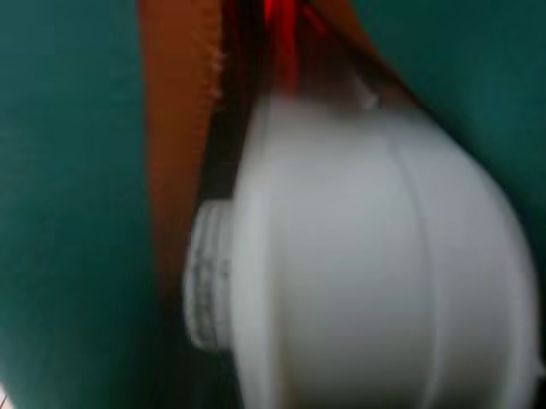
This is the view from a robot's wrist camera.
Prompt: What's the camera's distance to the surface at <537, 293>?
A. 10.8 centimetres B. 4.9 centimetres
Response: B

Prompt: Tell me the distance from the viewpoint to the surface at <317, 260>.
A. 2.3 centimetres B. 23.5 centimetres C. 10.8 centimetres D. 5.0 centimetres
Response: D

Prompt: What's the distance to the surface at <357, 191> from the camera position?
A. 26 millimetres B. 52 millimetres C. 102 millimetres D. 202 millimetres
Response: B

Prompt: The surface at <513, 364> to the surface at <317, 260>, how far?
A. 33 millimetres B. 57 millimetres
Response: A

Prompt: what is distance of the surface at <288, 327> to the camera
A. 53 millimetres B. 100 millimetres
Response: A

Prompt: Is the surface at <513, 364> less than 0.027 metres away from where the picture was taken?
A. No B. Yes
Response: A

